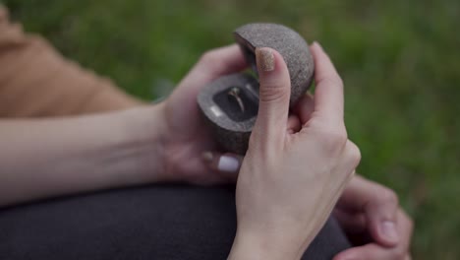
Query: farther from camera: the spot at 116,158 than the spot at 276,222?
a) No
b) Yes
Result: b)
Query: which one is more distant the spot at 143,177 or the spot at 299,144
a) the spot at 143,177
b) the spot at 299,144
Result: a)
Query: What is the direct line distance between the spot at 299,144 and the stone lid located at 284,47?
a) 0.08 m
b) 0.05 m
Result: a)
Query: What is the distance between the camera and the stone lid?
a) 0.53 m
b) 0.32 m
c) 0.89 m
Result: a)
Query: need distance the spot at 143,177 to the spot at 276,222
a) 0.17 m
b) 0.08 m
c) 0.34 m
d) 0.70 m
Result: a)
